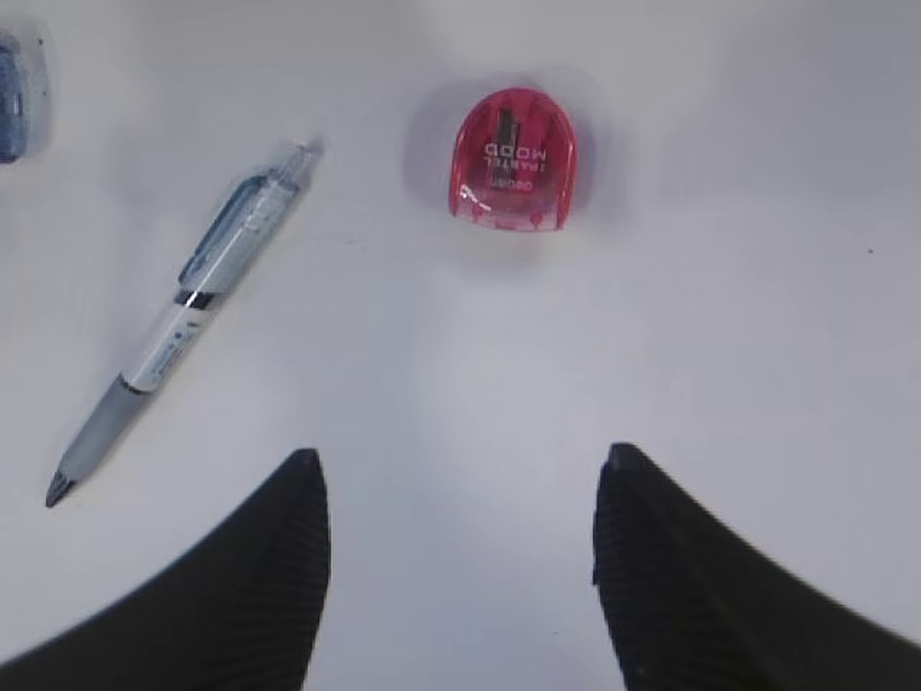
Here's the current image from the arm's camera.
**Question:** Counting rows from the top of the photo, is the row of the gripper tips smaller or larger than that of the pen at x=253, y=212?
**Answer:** larger

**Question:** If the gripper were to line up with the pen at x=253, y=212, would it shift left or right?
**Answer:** left

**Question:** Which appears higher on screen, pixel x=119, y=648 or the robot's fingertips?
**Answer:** the robot's fingertips

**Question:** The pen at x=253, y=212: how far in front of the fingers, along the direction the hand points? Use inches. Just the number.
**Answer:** 4.6

